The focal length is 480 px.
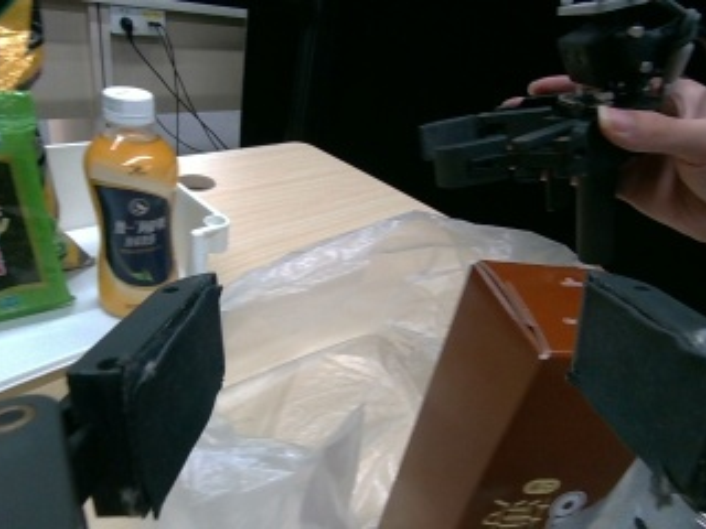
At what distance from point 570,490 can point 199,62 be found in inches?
70.54

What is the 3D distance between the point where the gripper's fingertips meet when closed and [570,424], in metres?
0.071

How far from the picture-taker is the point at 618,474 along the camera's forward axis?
0.158m

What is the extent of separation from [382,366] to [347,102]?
128.4cm

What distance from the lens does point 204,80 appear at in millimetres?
1695

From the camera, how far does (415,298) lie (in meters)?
0.372

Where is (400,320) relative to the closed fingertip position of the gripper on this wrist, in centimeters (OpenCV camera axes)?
(2.7, 3.8, 27.8)

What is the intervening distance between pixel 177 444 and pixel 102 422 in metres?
0.017

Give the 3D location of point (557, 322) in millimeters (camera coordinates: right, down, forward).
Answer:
(57, 16, 132)

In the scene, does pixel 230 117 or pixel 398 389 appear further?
pixel 230 117

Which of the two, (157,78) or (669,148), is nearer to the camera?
(669,148)

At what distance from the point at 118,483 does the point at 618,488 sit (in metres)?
0.165

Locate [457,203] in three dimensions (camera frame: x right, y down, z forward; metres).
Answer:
(0.297, -0.171, 1.350)

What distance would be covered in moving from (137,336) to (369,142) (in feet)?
4.896

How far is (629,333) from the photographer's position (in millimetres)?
79

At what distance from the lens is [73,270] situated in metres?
0.407

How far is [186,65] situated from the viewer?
1.633m

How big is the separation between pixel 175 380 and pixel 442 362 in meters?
0.122

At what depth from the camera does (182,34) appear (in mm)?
1578

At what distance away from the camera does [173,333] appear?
0.076 metres

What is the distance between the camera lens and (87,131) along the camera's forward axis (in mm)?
1552

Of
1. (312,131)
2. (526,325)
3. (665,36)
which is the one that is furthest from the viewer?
(312,131)

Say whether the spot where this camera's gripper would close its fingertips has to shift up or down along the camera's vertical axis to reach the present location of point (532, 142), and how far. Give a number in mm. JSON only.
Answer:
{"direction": "up", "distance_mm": 74}

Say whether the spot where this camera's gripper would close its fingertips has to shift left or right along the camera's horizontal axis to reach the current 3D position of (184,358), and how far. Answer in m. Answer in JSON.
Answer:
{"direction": "left", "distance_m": 0.040}

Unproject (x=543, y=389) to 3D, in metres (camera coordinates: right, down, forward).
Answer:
(0.053, 0.034, 0.130)

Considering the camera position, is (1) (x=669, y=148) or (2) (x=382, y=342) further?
(2) (x=382, y=342)

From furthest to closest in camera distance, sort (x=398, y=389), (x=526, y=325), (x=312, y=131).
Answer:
1. (x=312, y=131)
2. (x=398, y=389)
3. (x=526, y=325)
